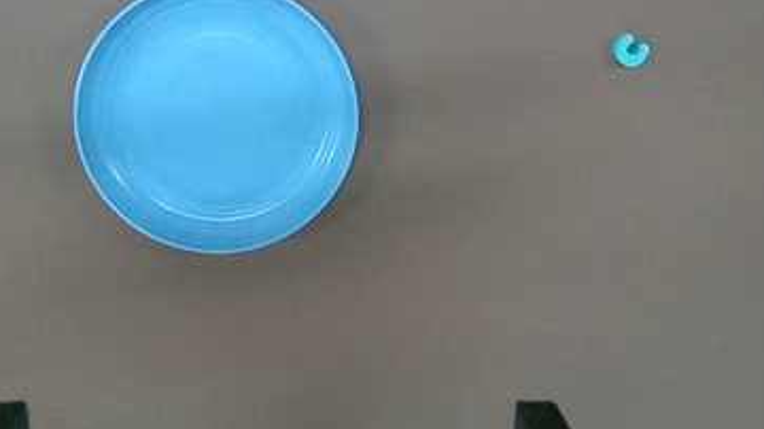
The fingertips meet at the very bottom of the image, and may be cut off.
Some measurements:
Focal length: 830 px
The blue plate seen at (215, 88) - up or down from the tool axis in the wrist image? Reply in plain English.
Up, in the image.
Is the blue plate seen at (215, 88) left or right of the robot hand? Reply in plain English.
Left, that's it.
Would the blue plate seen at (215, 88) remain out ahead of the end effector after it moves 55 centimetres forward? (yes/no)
no
